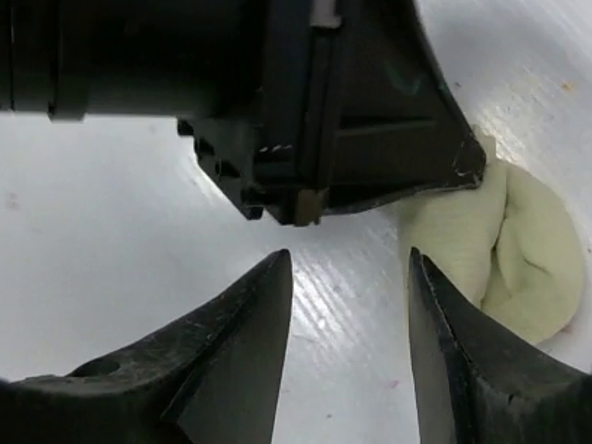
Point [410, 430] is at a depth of 8.5 in.
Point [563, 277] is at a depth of 7.5 in.
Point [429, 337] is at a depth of 3.8 in.
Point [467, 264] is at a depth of 7.8 in.
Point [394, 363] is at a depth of 8.7 in.
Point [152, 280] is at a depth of 10.4 in.
